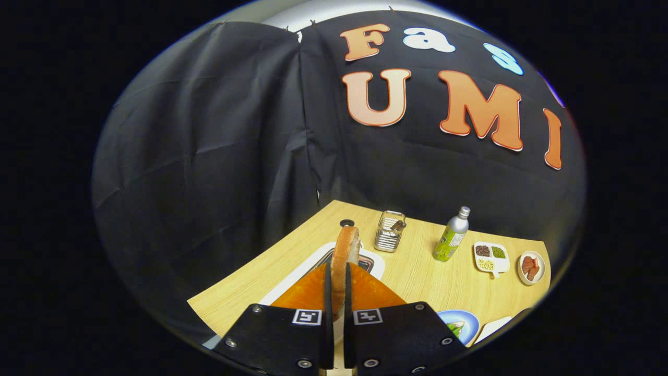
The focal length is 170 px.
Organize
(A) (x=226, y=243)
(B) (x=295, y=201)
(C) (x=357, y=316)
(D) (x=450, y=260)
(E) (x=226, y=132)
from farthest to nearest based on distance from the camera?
(B) (x=295, y=201), (A) (x=226, y=243), (E) (x=226, y=132), (D) (x=450, y=260), (C) (x=357, y=316)

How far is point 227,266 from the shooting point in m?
0.624

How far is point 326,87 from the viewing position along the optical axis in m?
0.721

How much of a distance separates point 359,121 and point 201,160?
2.275ft

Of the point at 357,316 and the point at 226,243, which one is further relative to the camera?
the point at 226,243

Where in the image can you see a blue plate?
(459, 324)

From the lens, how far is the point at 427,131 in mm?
560

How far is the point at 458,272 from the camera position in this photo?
0.349m

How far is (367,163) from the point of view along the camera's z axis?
2.613 feet

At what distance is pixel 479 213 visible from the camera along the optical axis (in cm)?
53.0

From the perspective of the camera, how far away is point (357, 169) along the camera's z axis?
84.6 centimetres

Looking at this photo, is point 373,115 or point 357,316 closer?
point 357,316

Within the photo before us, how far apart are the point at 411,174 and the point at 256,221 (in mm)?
745

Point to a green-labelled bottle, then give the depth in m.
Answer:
[451, 235], 0.363 m

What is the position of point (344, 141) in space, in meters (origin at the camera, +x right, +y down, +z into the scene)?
(0.032, -0.312, 0.826)

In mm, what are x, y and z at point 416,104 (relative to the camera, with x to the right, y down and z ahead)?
(308, -410, 537)

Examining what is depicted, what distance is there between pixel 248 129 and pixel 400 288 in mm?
800

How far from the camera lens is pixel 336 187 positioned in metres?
0.977

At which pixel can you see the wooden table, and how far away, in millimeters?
(417, 272), 377 millimeters

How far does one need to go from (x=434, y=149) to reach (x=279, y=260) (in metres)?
0.696

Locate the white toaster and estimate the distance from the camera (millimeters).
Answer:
(305, 268), 240 millimeters
